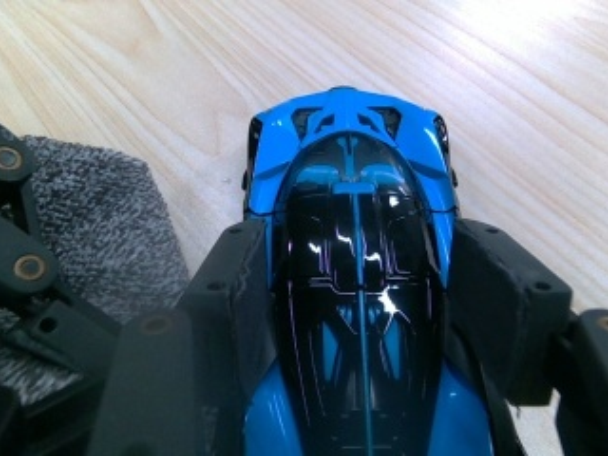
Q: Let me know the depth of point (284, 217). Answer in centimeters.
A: The depth is 10.8 centimeters.
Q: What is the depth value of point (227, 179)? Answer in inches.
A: Estimated at 6.3 inches.
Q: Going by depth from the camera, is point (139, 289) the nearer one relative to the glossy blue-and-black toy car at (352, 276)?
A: no
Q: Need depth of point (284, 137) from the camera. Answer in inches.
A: Roughly 5.4 inches.
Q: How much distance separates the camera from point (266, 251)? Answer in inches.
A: Close to 3.9 inches.
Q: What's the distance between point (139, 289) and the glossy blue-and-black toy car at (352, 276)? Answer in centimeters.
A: Roughly 6.2 centimeters in a straight line.
